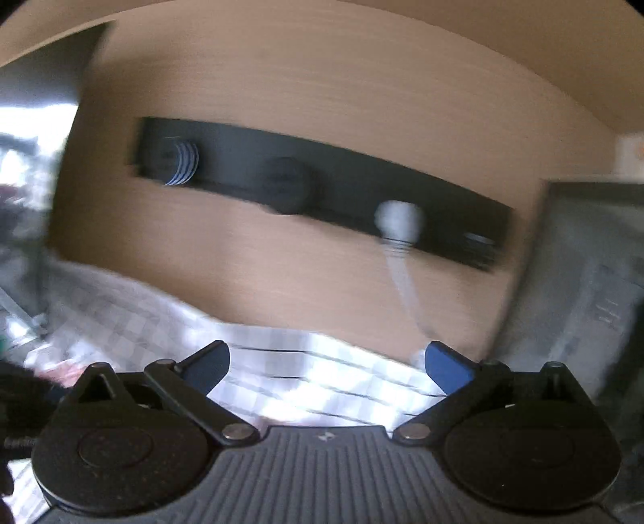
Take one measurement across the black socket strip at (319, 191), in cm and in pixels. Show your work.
True span ≈ 8.3 cm
Edges: (312, 218), (332, 145)
Apparent span = √((332 - 312)² + (218 - 145)²) = 76 px
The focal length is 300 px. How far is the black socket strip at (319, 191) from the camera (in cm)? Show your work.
Distance from the camera = focal length · true span / apparent span = 300 · 8.3 / 76 = 32.8 cm
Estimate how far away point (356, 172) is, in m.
0.303
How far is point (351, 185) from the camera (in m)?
0.306
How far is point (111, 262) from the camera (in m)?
0.374
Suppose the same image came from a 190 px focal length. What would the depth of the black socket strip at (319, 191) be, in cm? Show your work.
Distance from the camera = focal length · true span / apparent span = 190 · 8.3 / 76 = 20.8 cm
